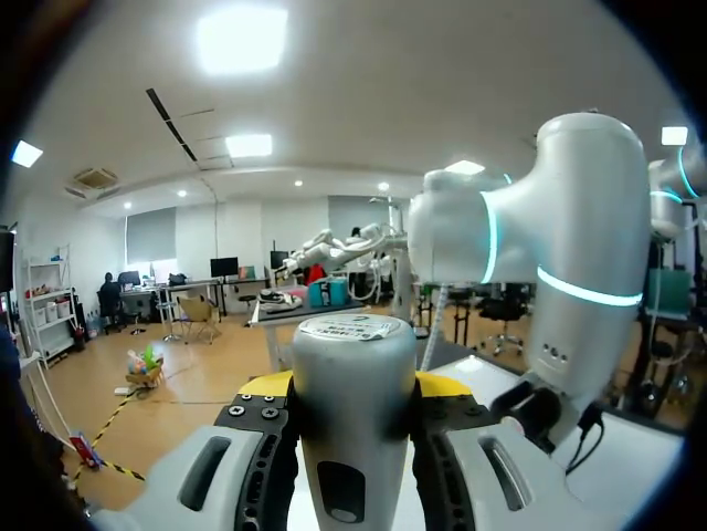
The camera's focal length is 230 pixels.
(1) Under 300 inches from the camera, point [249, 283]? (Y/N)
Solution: Y
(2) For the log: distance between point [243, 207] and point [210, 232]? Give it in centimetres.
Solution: 90.2 centimetres
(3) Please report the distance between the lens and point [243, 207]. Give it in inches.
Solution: 173.5 inches
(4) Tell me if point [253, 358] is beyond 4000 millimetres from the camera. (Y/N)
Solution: N
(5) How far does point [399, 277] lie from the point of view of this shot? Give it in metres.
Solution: 2.365 metres
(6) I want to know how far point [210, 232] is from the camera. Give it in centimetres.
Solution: 415.3 centimetres
